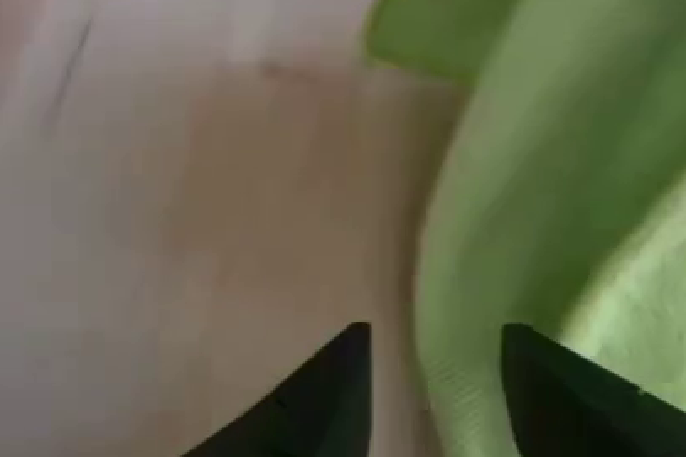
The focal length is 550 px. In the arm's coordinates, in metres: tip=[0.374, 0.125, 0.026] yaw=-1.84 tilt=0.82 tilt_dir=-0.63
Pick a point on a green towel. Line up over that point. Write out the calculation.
Green towel: at (664, 68)
Spot straight below the gripper: (388, 374)
Offset right in the picture ≈ 0.022 m
Offset up in the picture ≈ 0.041 m
Picture right, in the arm's axes = (cos(yaw), sin(yaw)) = (cos(-1.84), sin(-1.84)) = (-0.266, -0.964)
Picture up, in the arm's axes = (-sin(yaw), cos(yaw)) = (0.964, -0.266)
Move = offset right × picture right + offset up × picture up = 0.022 × (-0.266, -0.964) + 0.041 × (0.964, -0.266) = (0.034, -0.032) m
Goal = tip + move = (0.374, 0.125) + (0.034, -0.032) = (0.408, 0.093) m
Length of the move = √(0.034² + (-0.032)²) = 0.047 m
Lined up before moving (within 0.02 m)? 0.047 ≥ 0.02, so no
